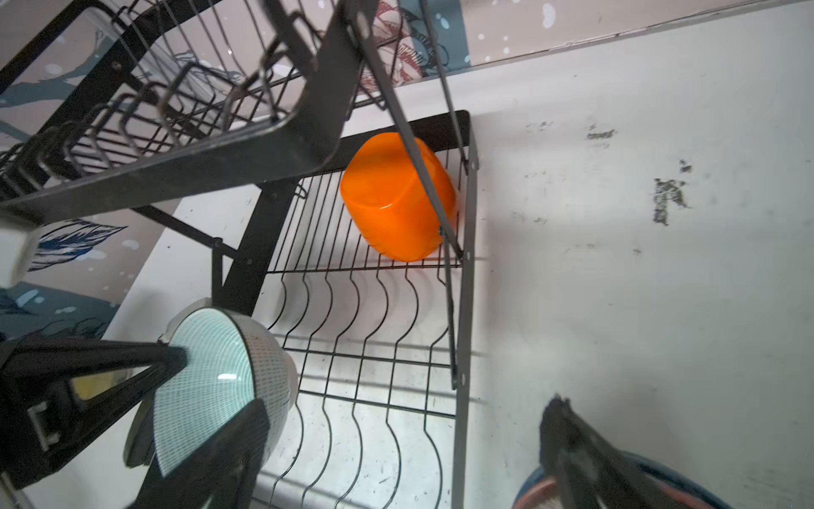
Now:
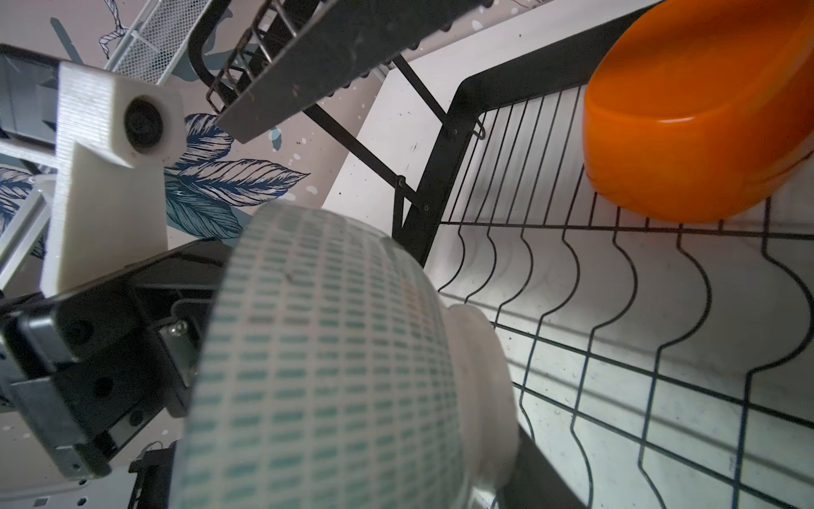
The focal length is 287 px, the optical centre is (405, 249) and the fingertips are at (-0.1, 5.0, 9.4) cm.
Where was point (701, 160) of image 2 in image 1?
[395, 229]
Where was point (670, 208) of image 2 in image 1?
[398, 254]
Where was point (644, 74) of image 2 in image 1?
[365, 180]
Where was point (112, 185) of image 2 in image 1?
out of view
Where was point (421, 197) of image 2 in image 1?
[243, 254]
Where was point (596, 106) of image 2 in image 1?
[345, 196]
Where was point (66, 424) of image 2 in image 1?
out of view
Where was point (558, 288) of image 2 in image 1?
[348, 314]
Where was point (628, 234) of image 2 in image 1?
[384, 271]
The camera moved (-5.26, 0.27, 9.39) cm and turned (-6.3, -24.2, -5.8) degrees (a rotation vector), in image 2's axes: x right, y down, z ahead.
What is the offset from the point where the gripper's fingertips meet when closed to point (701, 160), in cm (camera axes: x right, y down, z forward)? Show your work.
Match in image 1: (395, 229)
Lens distortion: small
Without the rotation = (395, 229) rotated by (6.3, 24.2, 5.8) degrees = (527, 199)
Parallax in x = 527 - 701 = -174 px
Pixels from centre = 527 - 405 = 122 px
Depth = (focal length * move right - pixels from centre * move ahead) / parallax = (287 * (-5.26) - 122 * 9.39) / (-174) = (-1509.62 - 1145.58) / (-174) = -2655.2 / (-174) = 15.3 cm
Right of the camera ~ 15.8 cm
Down from the camera ~ -4.5 cm
Offset = (right, down, depth) - fingertips = (15.8, -4.5, 15.3) - (-0.1, 5.0, 9.4) = (15.9, -9.5, 5.9) cm
Between the fingers? no
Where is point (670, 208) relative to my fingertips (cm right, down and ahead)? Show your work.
Match in image 1: (398, 254)
Lens distortion: small
Without the rotation = (398, 254) rotated by (6.3, 24.2, 5.8) degrees = (527, 227)
Parallax in x = 527 - 670 = -143 px
Pixels from centre = 527 - 405 = 122 px
Depth = (focal length * move right - pixels from centre * move ahead) / parallax = (287 * (-5.26) - 122 * 9.39) / (-143) = (-1509.62 - 1145.58) / (-143) = -2655.2 / (-143) = 18.6 cm
Right of the camera ~ 17.2 cm
Down from the camera ~ -2.5 cm
Offset = (right, down, depth) - fingertips = (17.2, -2.5, 18.6) - (-0.1, 5.0, 9.4) = (17.3, -7.5, 9.2) cm
Between the fingers? no
